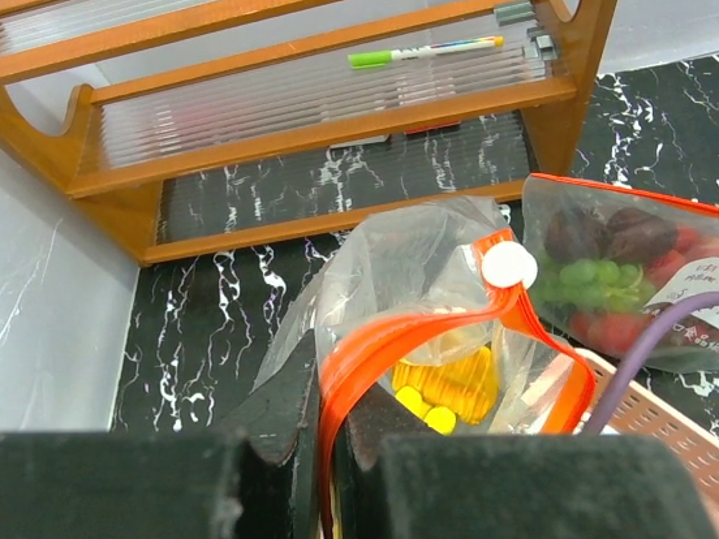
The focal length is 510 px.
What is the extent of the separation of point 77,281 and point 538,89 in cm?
50.0

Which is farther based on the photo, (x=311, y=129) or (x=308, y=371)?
(x=311, y=129)

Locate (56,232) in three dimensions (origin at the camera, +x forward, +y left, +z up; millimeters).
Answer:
(520, 319, 39)

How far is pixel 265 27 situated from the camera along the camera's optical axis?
1.760ft

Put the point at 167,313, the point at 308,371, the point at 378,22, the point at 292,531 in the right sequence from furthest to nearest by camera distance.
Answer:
the point at 167,313 > the point at 378,22 > the point at 308,371 > the point at 292,531

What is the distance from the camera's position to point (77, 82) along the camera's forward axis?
539 millimetres

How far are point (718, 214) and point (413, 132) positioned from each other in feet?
1.264

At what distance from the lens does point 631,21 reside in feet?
1.949

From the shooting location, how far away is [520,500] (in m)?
0.031

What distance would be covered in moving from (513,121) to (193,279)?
0.425m

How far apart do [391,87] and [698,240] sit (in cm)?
27.8

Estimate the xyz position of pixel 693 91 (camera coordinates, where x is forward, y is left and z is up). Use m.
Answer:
(0.594, -0.379, 0.202)

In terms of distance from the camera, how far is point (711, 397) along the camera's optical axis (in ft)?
1.454

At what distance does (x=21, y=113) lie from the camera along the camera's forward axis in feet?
1.498

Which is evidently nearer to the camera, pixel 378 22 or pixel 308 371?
pixel 308 371

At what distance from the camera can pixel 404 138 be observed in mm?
637

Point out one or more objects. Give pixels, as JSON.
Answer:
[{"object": "white slider", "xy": [508, 266]}]

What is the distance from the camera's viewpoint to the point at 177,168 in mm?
470
